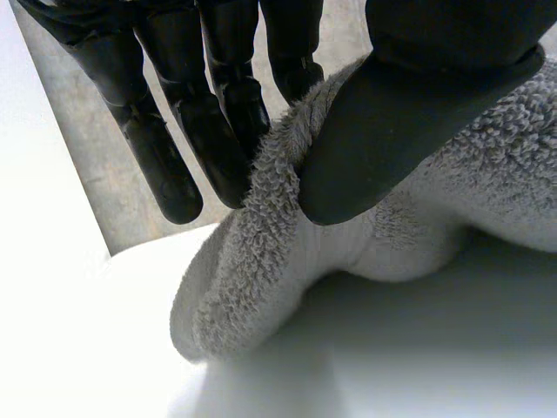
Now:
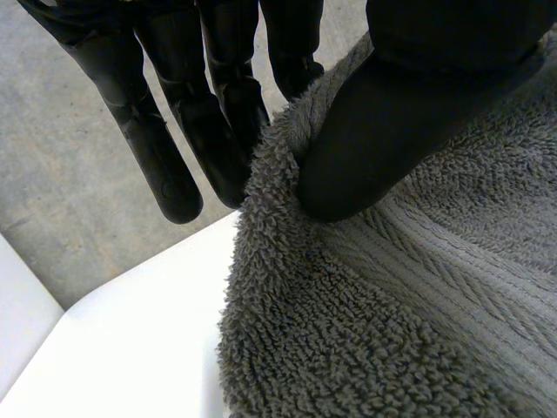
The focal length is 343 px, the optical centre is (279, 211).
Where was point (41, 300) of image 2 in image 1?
[97, 242]
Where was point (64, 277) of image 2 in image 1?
[117, 230]
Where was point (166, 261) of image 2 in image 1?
[198, 236]
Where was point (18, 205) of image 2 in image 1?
[98, 166]
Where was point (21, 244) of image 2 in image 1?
[92, 196]
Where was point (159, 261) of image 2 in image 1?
[192, 235]
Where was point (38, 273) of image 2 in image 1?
[99, 221]
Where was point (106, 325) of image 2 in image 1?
[146, 271]
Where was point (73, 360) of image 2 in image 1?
[119, 289]
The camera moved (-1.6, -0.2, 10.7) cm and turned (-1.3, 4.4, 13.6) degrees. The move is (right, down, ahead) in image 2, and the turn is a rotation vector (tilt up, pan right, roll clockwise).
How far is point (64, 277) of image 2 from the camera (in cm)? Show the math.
Same point in image 1: (117, 230)
Lens distortion: small
Without the rotation = (117, 230) rotated by (1.3, -4.4, -13.6) degrees = (93, 265)
Shift in x = 93 − 64 = 29 px
Pixels from centre = 93 − 279 = -186 px
Depth = (focal length × move right − pixels from centre × move ahead) / shift = (343 × (-1.6) − (-186) × 10.7) / 29 = (-548.8 − (-1990.2)) / 29 = 1441.4 / 29 = 49.7 cm
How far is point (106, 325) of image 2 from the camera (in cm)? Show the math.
Same point in image 1: (146, 271)
Lens distortion: small
Without the rotation = (146, 271) rotated by (1.3, -4.4, -13.6) degrees = (133, 298)
Shift in x = 133 − 106 = 27 px
Pixels from centre = 133 − 279 = -146 px
Depth = (focal length × move right − pixels from centre × move ahead) / shift = (343 × (-1.6) − (-146) × 10.7) / 27 = (-548.8 − (-1562.2)) / 27 = 1013.4 / 27 = 37.5 cm
